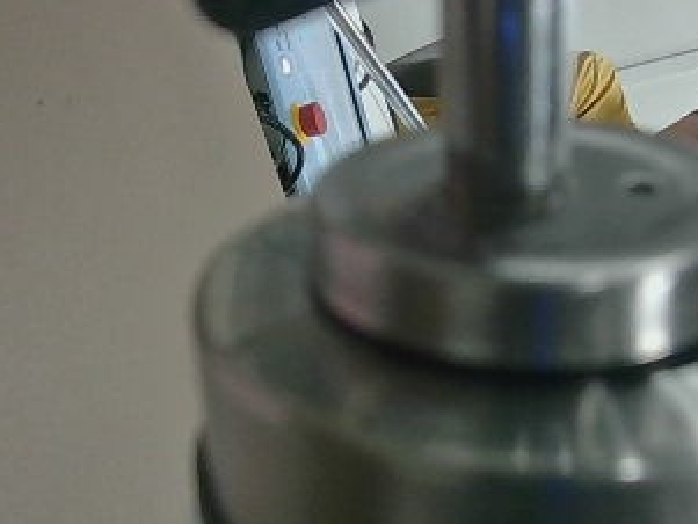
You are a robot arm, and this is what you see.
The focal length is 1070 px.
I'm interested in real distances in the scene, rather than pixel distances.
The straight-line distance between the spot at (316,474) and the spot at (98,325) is 233mm.
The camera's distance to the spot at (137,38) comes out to 516mm.
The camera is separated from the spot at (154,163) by 505mm.
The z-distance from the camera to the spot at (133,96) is 499mm.
